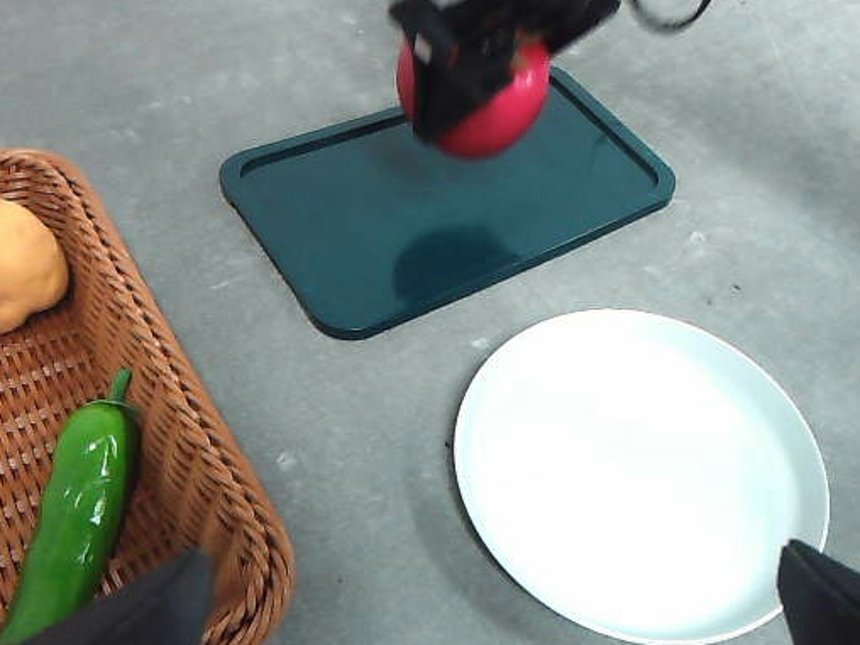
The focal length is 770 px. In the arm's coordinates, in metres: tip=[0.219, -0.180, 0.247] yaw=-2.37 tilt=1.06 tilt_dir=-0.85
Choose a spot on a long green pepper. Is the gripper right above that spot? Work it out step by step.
Long green pepper: pixel (71, 501)
Going straight down, the gripper lands: below the image
Offset right in the image: about -0.158 m
Offset up in the image: about 0.108 m
Image right, in the arm's axes = (cos(yaw), sin(yaw)) = (cos(-2.37), sin(-2.37)) = (-0.717, -0.697)
Image up, in the arm's axes = (-sin(yaw), cos(yaw)) = (0.697, -0.717)
Move = offset right * image right + offset up * image up = -0.158 * (-0.717, -0.697) + 0.108 * (0.697, -0.717) = (0.189, 0.033) m
New position = tip + move = (0.219, -0.180) + (0.189, 0.033) = (0.408, -0.147) m
Distance to move = sqrt(0.189^2 + 0.033^2) = 0.192 m
Lined up (within 0.02 m)? 0.192 >= 0.02, so no
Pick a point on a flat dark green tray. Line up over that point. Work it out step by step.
Flat dark green tray: pixel (454, 229)
Going straight down, the gripper lands: below the image
Offset right in the image: about -0.011 m
Offset up in the image: about 0.323 m
Image right, in the arm's axes = (cos(yaw), sin(yaw)) = (cos(-2.37), sin(-2.37)) = (-0.717, -0.697)
Image up, in the arm's axes = (-sin(yaw), cos(yaw)) = (0.697, -0.717)
Move = offset right * image right + offset up * image up = -0.011 * (-0.717, -0.697) + 0.323 * (0.697, -0.717) = (0.233, -0.224) m
New position = tip + move = (0.219, -0.180) + (0.233, -0.224) = (0.452, -0.404) m
Distance to move = sqrt(0.233^2 + (-0.224)^2) = 0.323 m
Lined up before moving (within 0.02 m)? 0.323 >= 0.02, so no
